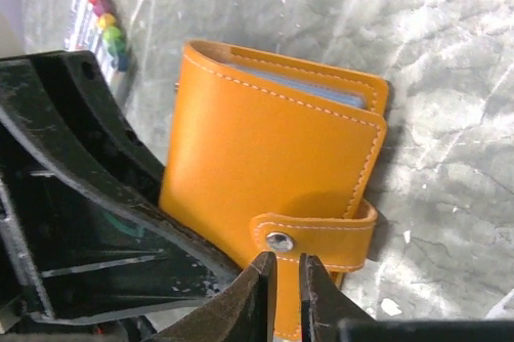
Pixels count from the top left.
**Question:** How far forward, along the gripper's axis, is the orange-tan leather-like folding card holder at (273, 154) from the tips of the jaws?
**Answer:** Looks like 24 millimeters.

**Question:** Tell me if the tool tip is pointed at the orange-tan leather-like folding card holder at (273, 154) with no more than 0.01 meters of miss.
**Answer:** no

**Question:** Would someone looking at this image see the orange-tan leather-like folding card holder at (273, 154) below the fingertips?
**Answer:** No.

